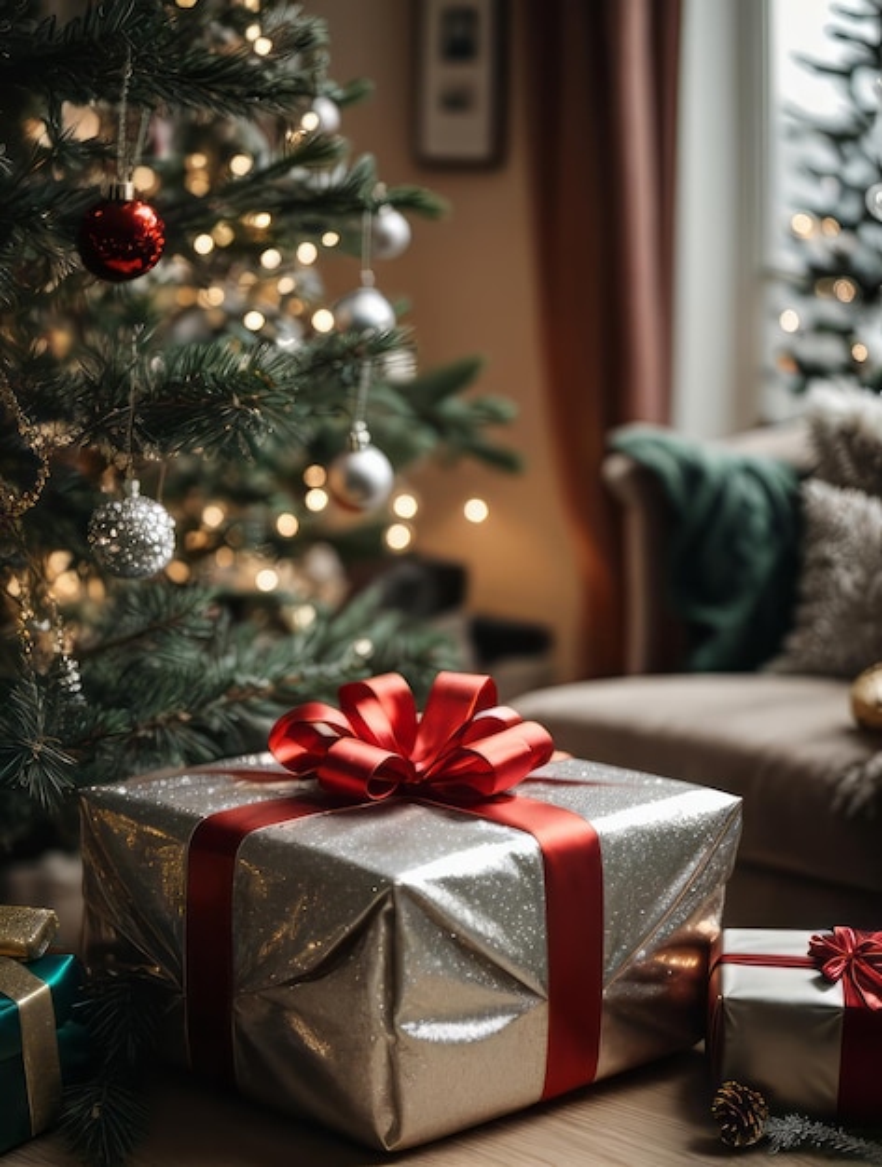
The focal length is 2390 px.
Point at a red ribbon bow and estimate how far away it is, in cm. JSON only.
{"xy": [411, 741], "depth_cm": 163.6}
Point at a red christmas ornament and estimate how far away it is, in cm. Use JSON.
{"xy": [122, 235], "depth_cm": 160.1}
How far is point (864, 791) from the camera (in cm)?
192.7
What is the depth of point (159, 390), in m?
1.641
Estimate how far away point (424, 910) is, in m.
1.451
